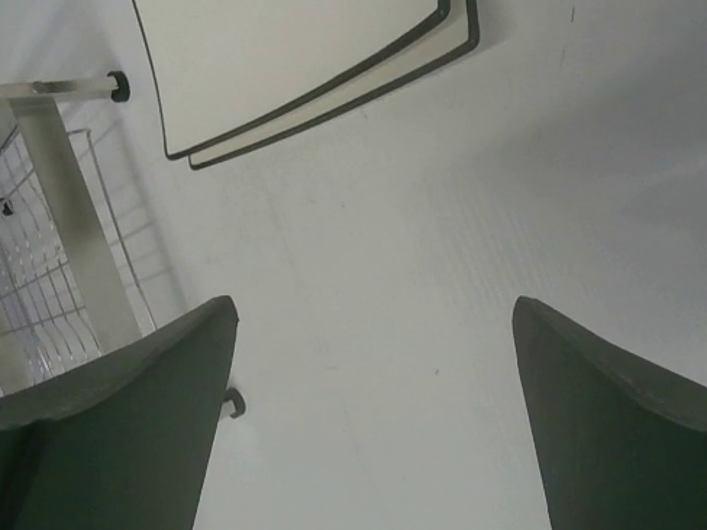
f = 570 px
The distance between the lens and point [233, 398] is 43.9 cm.
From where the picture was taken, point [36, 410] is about 8.0 cm away.
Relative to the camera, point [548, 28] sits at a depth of 20.4 cm.
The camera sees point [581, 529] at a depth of 10.1 cm.
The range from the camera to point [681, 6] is 17.2 cm.
